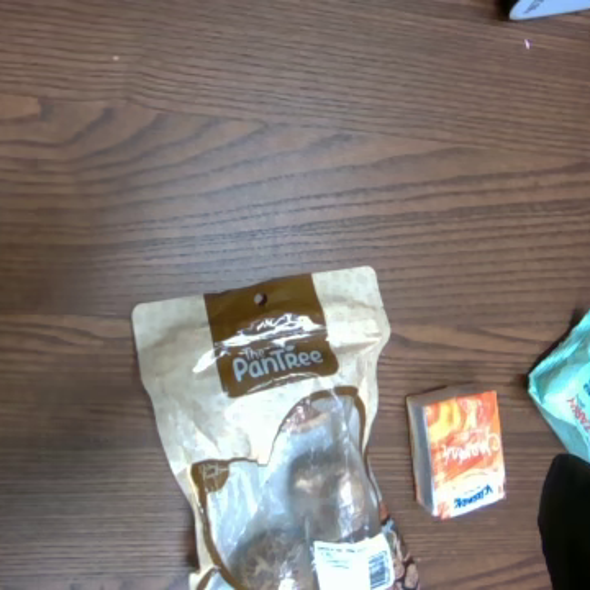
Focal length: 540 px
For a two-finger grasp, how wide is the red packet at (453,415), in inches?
2.2
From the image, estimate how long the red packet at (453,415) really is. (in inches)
3.1
